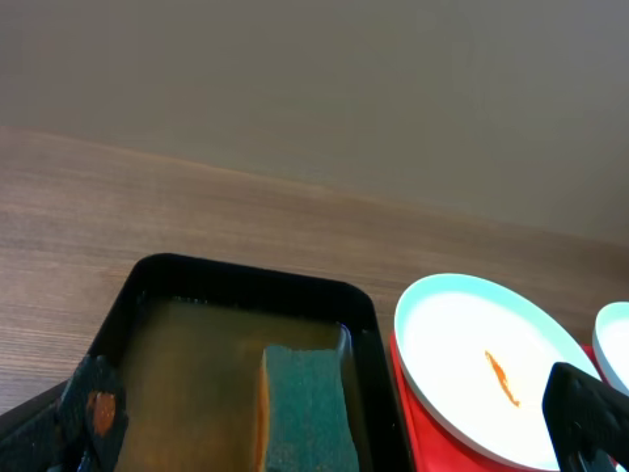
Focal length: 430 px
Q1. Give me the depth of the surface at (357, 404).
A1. Its depth is about 12 inches.

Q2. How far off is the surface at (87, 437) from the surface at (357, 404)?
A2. About 10 inches apart.

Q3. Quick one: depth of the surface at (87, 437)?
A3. It's about 3 inches away.

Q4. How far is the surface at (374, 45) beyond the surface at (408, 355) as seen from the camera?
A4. That's about 8 inches.

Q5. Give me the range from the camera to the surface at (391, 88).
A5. Around 22 inches.

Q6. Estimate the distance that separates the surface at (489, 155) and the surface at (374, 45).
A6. Close to 9 inches.

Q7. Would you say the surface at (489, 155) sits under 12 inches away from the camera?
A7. no

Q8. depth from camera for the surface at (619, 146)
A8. Depth: 25 inches.

